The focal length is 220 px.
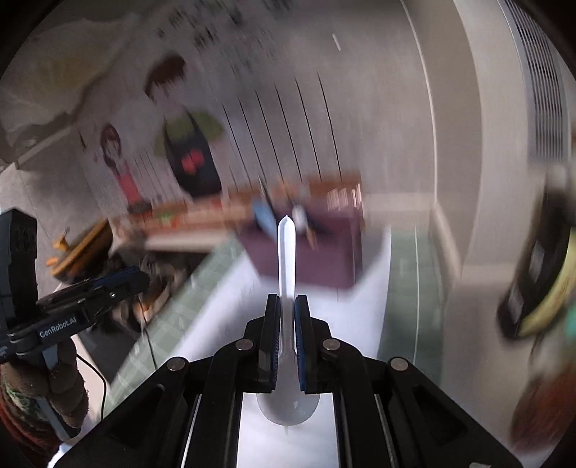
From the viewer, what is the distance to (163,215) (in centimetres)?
68.1

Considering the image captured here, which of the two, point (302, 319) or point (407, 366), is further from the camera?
point (302, 319)

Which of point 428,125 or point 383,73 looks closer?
point 383,73

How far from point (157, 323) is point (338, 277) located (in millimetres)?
338

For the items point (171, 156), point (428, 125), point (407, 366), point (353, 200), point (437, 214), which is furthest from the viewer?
point (171, 156)

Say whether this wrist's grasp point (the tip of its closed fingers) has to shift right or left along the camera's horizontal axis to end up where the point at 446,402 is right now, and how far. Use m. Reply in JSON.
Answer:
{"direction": "right", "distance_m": 0.047}

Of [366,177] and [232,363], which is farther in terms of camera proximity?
[366,177]

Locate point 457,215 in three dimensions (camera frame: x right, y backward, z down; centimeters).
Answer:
(23.5, -24.0, -4.0)

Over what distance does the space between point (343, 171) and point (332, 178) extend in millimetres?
27

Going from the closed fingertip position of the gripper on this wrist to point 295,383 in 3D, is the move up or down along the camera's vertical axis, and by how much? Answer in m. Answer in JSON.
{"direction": "down", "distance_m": 0.040}

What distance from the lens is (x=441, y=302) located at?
0.248 m

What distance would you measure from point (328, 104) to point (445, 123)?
0.198 meters

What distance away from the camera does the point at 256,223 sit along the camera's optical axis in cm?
38.9

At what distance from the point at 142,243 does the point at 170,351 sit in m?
0.619

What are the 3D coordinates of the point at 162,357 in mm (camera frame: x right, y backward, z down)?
(-214, -300, 193)

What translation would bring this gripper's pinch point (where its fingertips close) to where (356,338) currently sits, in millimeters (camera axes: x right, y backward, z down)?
(90, -134, 87)

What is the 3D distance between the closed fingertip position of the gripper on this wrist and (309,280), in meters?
0.211

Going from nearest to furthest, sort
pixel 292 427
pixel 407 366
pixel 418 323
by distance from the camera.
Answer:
pixel 407 366 → pixel 292 427 → pixel 418 323

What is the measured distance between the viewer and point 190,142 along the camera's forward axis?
0.463 meters

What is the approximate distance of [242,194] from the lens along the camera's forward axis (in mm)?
513

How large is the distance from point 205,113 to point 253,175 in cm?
18.3

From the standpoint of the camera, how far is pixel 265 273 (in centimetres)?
38.2

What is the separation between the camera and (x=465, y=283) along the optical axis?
0.213 m

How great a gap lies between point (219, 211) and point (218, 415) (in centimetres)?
57.2

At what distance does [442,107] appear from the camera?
0.213m

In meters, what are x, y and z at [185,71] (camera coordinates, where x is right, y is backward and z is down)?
(-0.226, -0.339, -0.384)

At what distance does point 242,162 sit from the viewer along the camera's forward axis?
45.7cm
